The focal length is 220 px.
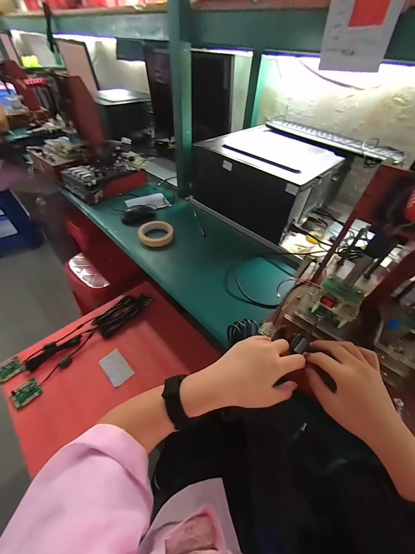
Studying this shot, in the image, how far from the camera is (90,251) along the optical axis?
41.21 inches

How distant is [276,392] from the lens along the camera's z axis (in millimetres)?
281

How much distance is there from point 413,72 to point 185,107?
0.609 meters

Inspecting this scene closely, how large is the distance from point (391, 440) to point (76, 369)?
68.7 cm

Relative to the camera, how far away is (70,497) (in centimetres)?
19.3

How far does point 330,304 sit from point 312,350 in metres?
0.081

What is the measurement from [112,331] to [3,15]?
188.2 centimetres

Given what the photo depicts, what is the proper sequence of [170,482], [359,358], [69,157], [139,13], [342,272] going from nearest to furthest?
1. [359,358]
2. [342,272]
3. [139,13]
4. [170,482]
5. [69,157]

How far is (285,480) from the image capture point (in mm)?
589

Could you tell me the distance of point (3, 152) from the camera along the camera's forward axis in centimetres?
126.2

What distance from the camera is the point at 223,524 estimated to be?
1.328 feet

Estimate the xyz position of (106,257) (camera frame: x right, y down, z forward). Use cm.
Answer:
(-42.8, -8.1, 92.3)

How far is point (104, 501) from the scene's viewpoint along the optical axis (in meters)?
0.201

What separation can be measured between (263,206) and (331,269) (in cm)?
37.4

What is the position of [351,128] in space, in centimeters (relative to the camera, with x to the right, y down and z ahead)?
(46.5, -47.8, 70.4)

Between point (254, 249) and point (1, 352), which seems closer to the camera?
point (254, 249)

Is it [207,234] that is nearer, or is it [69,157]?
[207,234]

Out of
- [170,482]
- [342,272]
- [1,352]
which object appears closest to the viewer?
[342,272]

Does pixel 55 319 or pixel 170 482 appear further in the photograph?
pixel 55 319

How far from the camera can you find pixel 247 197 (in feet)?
2.400

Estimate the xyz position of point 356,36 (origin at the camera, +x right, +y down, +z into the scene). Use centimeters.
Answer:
(22.7, -36.5, 33.0)

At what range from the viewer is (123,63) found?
1.211 metres

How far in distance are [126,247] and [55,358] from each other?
37.3 cm
